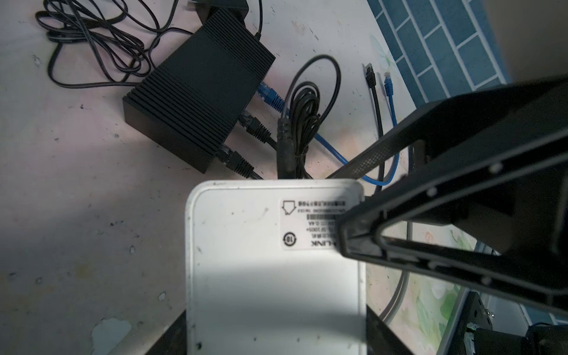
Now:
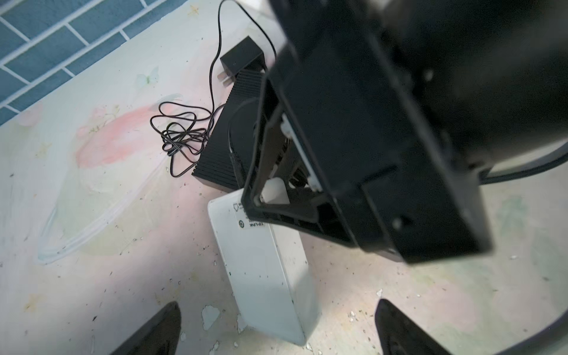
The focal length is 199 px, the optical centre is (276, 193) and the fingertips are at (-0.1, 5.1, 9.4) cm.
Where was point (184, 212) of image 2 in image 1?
[72, 153]
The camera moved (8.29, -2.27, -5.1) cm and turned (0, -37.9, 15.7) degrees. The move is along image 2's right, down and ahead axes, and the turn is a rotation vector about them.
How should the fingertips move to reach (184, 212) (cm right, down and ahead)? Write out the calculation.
In image 1: (72, 153)
Lens distortion: small
With the camera's turn undone = (72, 153) rotated by (0, 37.9, -15.7) degrees = (246, 190)
Parallax in x = 246 - 184 = 62 px
Pixels from centre = 246 - 276 = -30 px
Depth = (focal length · move right - pixels from centre · move ahead) / parallax = (199 · 8.29 - (-30) · (-5.1)) / 62 = (1649.71 - 153) / 62 = 1496.71 / 62 = 24.1 cm
Right of the camera ≈ -11.1 cm
Down from the camera ≈ 2.1 cm
From the fingertips = (right, down, depth) - fingertips = (-11.1, 2.1, 24.1) - (-0.1, 5.1, 9.4) = (-11.0, -3.0, 14.7) cm
Between the fingers? no
